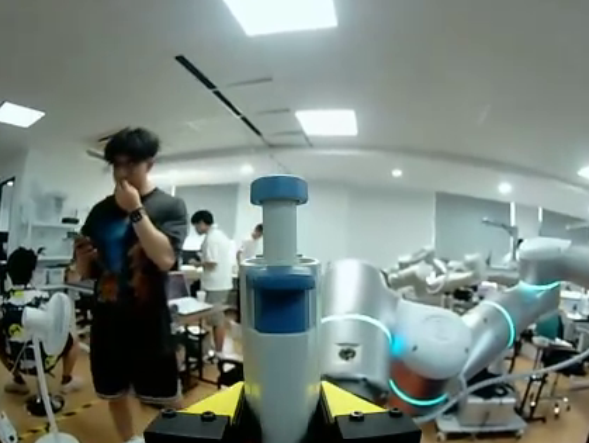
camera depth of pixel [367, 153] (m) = 3.70
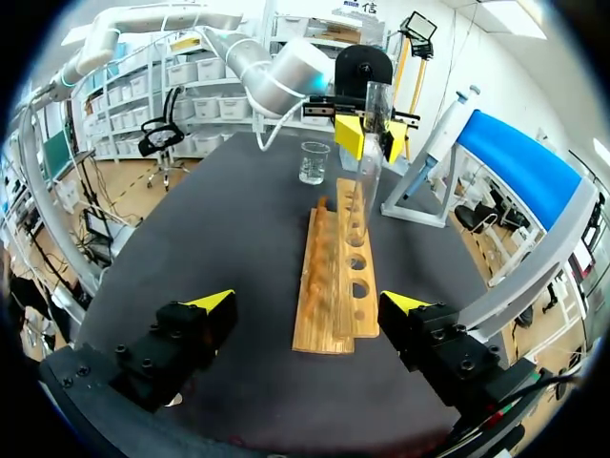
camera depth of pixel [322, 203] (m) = 0.29
